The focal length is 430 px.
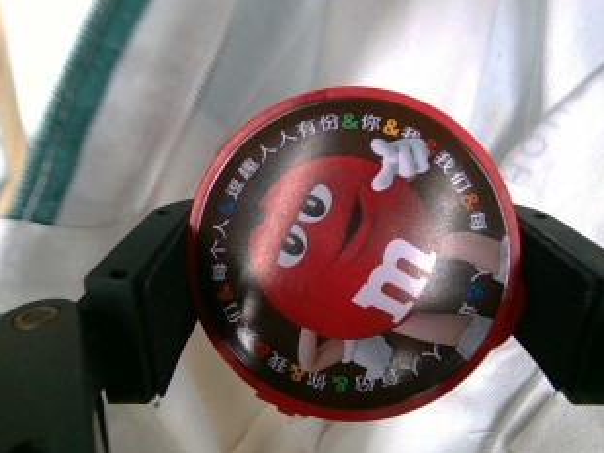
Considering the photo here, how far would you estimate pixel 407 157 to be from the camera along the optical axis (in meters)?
0.073

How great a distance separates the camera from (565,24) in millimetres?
151

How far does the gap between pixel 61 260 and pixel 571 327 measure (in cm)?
11.3

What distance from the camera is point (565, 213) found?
14.9cm

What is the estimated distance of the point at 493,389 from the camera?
15.2cm

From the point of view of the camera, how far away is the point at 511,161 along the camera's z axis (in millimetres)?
156

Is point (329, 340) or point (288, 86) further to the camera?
point (288, 86)

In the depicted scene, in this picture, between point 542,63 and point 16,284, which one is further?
point 542,63

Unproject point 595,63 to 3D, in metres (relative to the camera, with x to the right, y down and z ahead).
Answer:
(0.107, -0.059, 0.149)

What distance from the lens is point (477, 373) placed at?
0.504ft

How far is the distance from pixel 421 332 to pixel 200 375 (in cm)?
13.3

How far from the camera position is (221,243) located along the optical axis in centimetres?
7.8

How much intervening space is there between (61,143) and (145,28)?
1.27 inches

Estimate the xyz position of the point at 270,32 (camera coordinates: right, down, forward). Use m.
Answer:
(-0.010, -0.063, 0.137)

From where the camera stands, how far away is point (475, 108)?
0.562ft

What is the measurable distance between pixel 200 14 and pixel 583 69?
13.5 centimetres

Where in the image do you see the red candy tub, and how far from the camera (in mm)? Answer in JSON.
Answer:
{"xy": [354, 250], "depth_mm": 74}

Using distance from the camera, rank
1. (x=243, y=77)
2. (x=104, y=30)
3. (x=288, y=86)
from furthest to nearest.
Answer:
(x=288, y=86), (x=243, y=77), (x=104, y=30)
